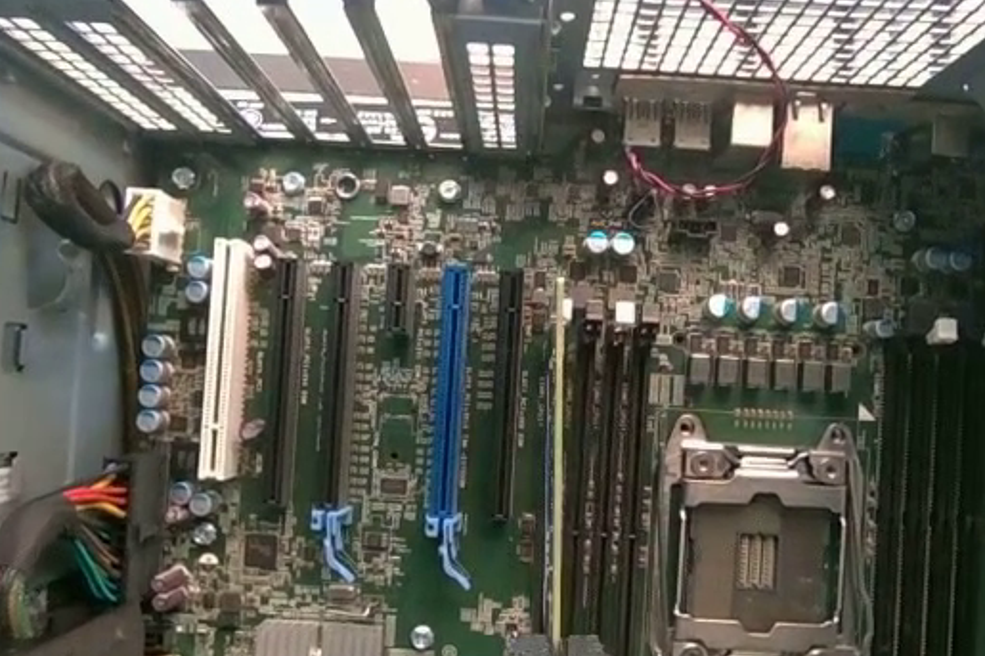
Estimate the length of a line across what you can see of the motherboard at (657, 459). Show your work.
True span ≈ 29.3 cm
Opposite edges: (172, 455), (968, 463)
Span in pixels = sqrt((968 - 172)^2 + (463 - 455)^2) = 796 px
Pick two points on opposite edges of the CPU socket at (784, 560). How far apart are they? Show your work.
True span ≈ 7.4 cm
Opposite edges: (655, 555), (856, 563)
Span in pixels = sqrt((856 - 655)^2 + (563 - 555)^2) = 201 px
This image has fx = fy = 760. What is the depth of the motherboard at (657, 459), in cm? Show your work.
Depth = focal length * true span / span in pixels = 760 * 29.3 / 796 = 28.0 cm
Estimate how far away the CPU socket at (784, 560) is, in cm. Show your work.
Depth = focal length * true span / span in pixels = 760 * 7.4 / 201 = 28.0 cm
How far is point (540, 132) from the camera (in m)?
0.254
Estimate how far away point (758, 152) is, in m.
0.259
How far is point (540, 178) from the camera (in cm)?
28.2
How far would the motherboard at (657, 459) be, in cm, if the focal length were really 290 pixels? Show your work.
Depth = focal length * true span / span in pixels = 290 * 29.3 / 796 = 10.7 cm
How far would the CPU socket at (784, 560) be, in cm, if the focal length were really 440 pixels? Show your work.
Depth = focal length * true span / span in pixels = 440 * 7.4 / 201 = 16.2 cm
